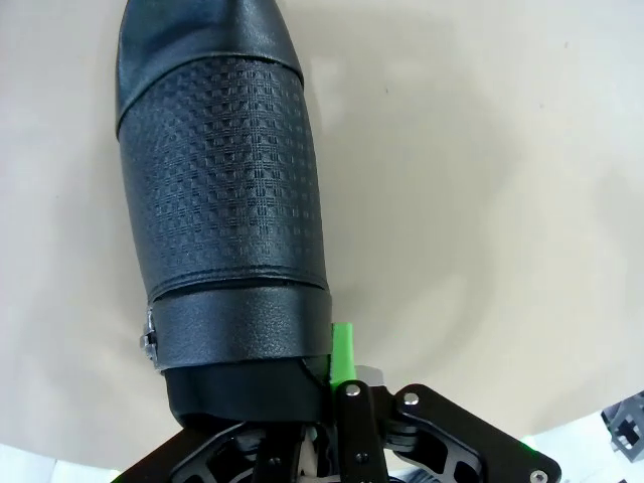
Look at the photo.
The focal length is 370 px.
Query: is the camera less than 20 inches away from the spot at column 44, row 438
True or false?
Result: true
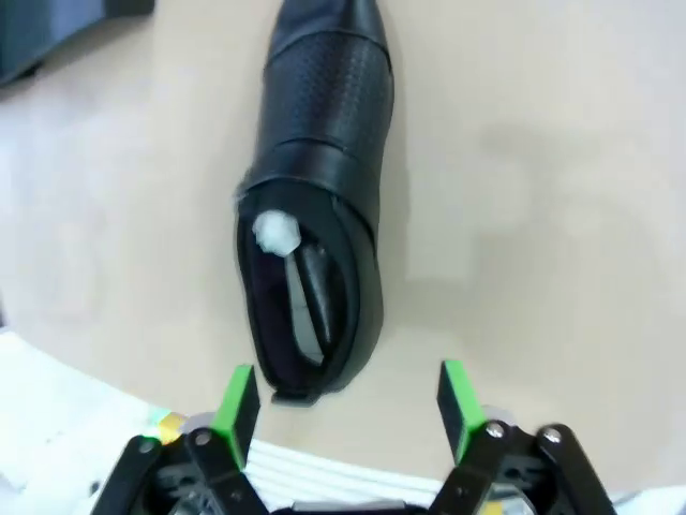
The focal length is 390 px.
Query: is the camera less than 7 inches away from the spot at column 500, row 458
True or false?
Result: true
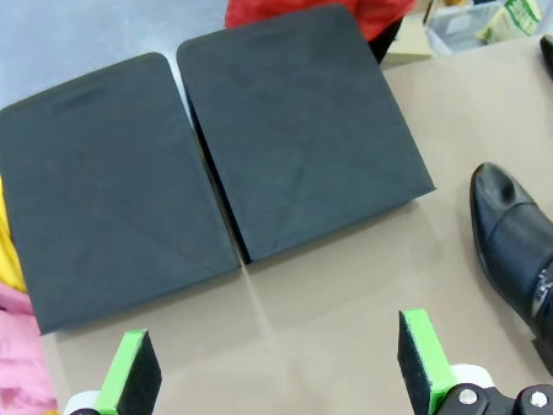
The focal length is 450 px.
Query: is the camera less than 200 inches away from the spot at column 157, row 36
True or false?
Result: true
